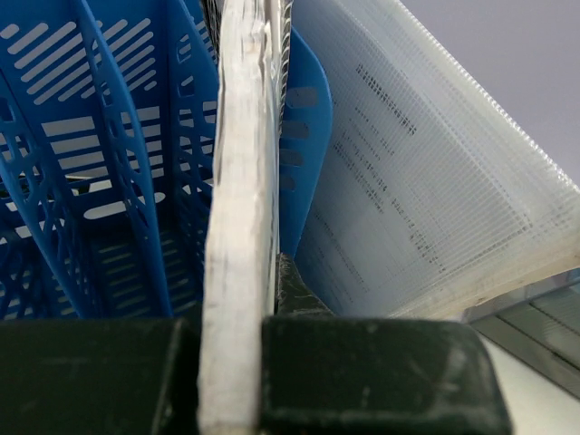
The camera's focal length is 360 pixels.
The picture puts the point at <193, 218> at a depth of 352mm.
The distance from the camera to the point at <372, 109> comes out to 227mm.
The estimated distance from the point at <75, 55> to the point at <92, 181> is 133mm.
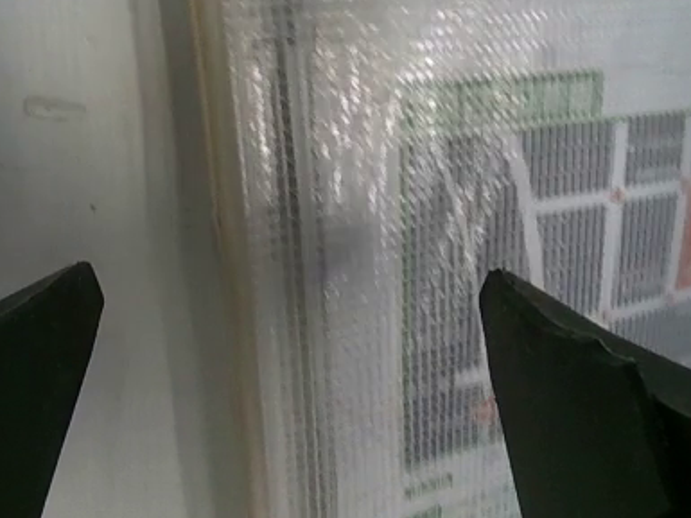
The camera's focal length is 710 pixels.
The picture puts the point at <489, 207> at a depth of 189mm.
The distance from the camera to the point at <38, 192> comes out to 161mm.
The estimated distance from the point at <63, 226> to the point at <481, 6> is 114mm.
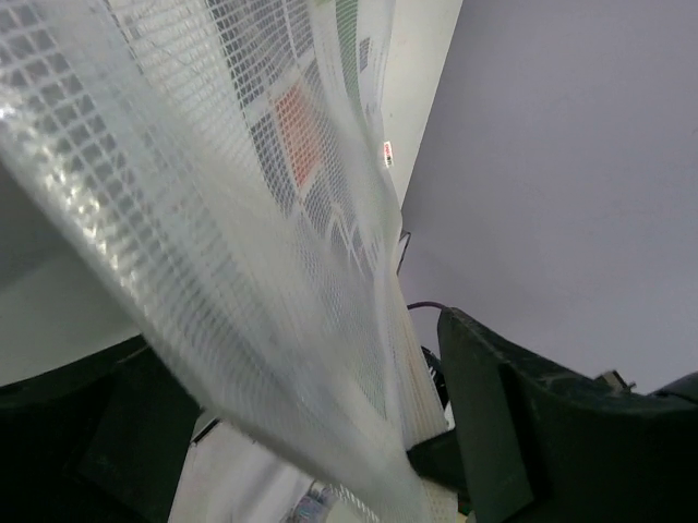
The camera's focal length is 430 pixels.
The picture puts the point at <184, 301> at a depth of 90mm.
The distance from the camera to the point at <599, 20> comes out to 487mm.
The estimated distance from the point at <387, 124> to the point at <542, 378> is 372mm.
